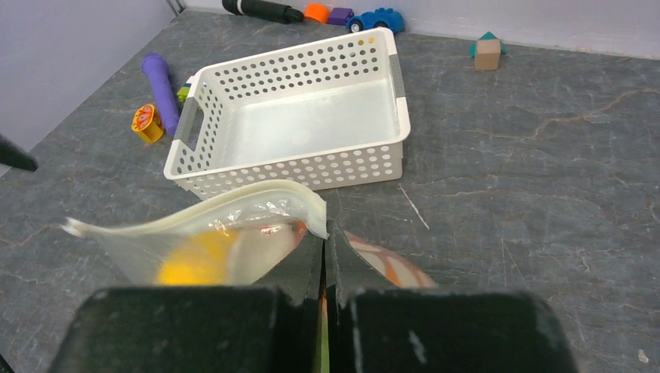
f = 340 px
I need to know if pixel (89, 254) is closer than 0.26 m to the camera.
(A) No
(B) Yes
A
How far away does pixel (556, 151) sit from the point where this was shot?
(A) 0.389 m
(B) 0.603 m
A
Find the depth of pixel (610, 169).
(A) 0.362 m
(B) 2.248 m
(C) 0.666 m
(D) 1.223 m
A
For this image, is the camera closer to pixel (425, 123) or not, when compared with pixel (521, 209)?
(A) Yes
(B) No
B
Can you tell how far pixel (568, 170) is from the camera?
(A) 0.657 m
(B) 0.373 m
B
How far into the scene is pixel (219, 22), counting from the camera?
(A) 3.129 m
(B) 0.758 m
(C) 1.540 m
B
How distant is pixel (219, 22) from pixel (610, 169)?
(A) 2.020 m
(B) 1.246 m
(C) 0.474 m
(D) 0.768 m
D
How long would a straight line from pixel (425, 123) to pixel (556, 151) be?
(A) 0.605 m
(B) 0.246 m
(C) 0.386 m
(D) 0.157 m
D
